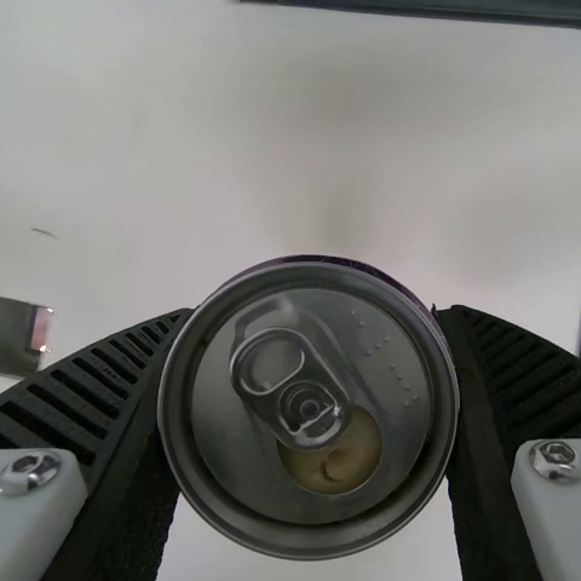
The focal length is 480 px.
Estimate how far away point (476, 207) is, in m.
0.32
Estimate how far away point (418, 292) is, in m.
0.33
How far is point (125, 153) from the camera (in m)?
0.36
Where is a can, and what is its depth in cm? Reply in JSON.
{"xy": [309, 410], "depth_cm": 8.4}
